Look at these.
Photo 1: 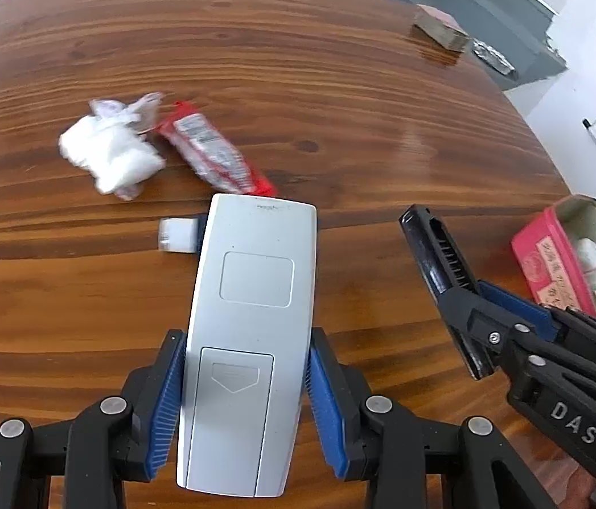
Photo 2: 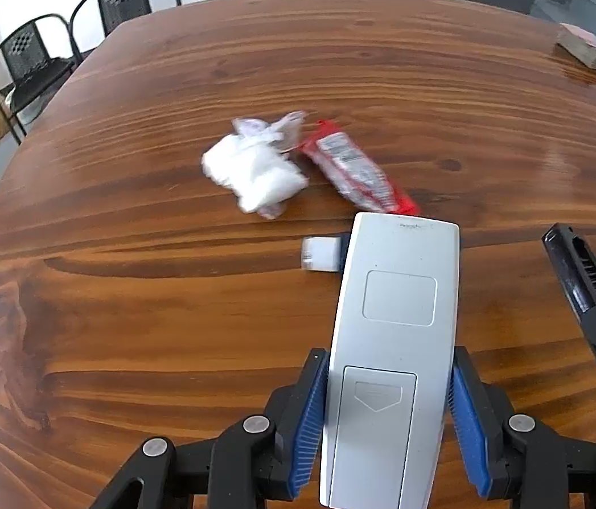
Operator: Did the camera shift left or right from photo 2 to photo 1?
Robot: right
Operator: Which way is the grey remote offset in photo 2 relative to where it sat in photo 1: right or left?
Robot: right
